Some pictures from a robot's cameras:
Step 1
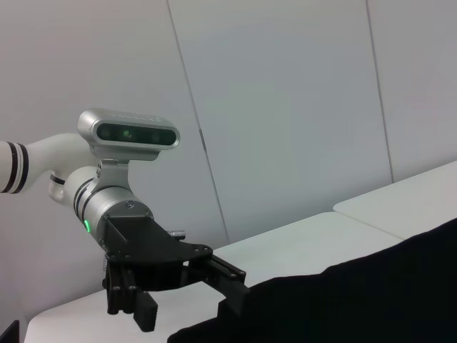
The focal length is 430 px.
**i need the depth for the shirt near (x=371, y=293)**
55.4 cm

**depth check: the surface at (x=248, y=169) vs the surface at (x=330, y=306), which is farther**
The surface at (x=248, y=169)

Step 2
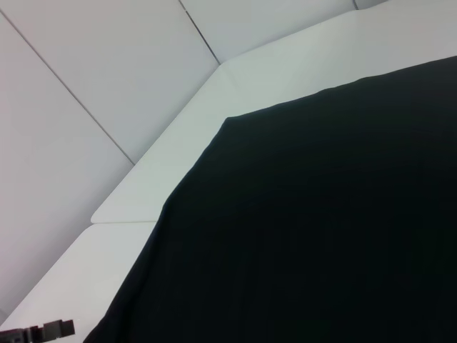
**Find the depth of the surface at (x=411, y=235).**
39.8 cm

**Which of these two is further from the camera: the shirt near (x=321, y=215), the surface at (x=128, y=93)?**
The surface at (x=128, y=93)

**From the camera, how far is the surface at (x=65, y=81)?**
88.9 cm

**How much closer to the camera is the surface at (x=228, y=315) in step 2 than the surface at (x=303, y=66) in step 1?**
42.6 cm

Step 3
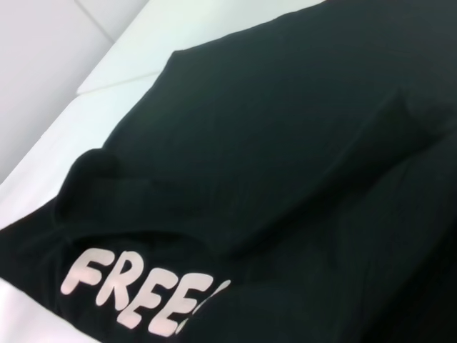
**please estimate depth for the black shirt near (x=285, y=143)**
38.6 cm

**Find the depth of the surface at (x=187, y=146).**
47.7 cm

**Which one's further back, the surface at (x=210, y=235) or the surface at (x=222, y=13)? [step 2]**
The surface at (x=222, y=13)

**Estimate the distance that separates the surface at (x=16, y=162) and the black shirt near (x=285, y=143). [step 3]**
71.1 cm

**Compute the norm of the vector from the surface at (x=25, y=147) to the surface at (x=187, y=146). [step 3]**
57.6 cm

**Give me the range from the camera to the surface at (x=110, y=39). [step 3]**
101.9 cm

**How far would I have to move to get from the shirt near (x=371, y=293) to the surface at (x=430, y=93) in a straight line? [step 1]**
57.3 cm

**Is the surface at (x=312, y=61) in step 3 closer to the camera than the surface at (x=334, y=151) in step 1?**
Yes

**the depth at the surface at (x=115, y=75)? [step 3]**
83.3 cm

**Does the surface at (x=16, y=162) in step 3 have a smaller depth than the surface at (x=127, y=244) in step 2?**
No

